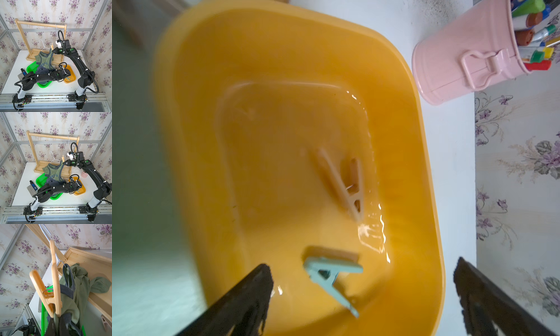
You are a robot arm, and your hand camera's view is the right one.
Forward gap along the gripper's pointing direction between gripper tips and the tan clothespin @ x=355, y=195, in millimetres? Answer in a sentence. Ignoring sideways offset, the tan clothespin @ x=355, y=195 is ahead of the fingertips along the gripper's pointing direction by 95 mm.
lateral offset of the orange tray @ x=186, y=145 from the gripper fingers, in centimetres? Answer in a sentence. Relative to the jaws, the side-to-side position of the orange tray @ x=186, y=145 is 7.6 cm left.
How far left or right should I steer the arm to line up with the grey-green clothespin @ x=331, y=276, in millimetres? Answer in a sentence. Seen from the wrist camera, the grey-green clothespin @ x=331, y=276 is offset from the fingertips by 29 mm left.
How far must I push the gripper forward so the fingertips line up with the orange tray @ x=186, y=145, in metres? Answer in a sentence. Looking down the gripper's axis, the fingertips are behind the orange tray @ x=186, y=145 by 0.013 m.
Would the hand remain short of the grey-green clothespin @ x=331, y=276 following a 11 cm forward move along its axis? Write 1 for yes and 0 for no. 0
